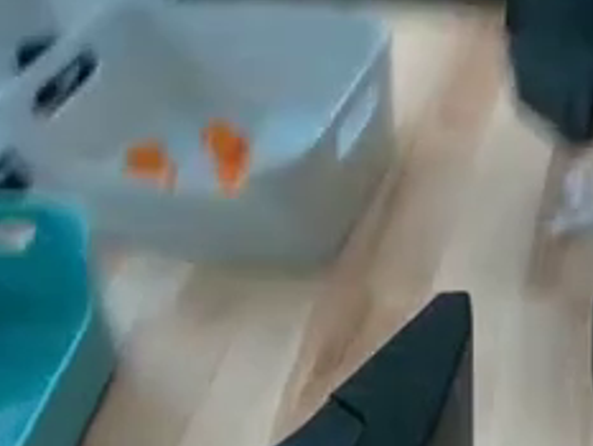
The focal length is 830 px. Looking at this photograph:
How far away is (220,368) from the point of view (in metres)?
0.411

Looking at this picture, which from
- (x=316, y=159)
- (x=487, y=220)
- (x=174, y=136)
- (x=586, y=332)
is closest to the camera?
(x=586, y=332)

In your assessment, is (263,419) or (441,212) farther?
(441,212)

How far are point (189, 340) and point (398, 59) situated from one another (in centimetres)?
25.6

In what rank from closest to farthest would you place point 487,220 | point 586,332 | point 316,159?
point 586,332
point 316,159
point 487,220

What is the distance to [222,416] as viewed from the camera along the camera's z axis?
38.9 cm

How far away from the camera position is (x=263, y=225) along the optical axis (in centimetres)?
42.2

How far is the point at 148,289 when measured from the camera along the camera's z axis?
0.463 m

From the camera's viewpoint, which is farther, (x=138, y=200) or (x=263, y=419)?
(x=138, y=200)

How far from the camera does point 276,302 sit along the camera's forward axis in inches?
17.04

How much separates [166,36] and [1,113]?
0.381ft

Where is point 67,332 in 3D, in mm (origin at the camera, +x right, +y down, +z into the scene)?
(-110, 54, 440)

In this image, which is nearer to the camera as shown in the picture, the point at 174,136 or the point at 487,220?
the point at 487,220

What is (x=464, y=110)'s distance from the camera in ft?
1.691

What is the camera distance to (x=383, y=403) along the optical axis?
0.243 ft

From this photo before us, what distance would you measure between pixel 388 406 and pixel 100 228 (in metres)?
0.430

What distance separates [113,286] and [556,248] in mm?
236

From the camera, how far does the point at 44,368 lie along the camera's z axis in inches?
17.02

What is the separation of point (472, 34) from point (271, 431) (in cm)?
33.3

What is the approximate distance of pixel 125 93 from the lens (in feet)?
1.803

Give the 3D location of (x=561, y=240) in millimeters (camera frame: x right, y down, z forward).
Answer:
(138, 10, 416)

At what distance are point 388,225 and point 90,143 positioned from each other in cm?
19.6

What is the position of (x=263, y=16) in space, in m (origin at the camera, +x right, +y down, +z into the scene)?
(-0.018, -0.123, 0.500)
